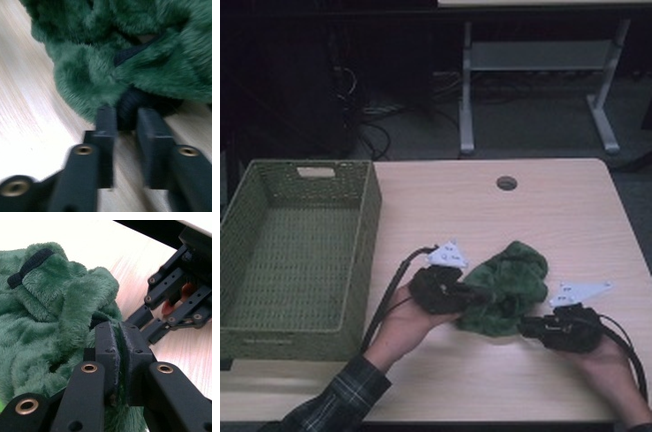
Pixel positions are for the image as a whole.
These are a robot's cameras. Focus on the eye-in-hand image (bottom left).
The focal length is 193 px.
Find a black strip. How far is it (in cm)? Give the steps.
Location: (30, 267)
Edges: (10, 285), (48, 249)
Size in pixels = sqrt((48 - 10)**2 + (285 - 249)**2) = 52 px
Physical size ~ 5.0 cm
Distance from the camera = focal length * physical size / size in pixels = 193 * 5.0 / 52 = 18.6 cm
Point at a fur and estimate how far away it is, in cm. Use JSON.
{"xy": [87, 303], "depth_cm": 15.0}
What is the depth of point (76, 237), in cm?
32.1
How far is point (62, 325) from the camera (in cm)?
14.9
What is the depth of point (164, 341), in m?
0.235
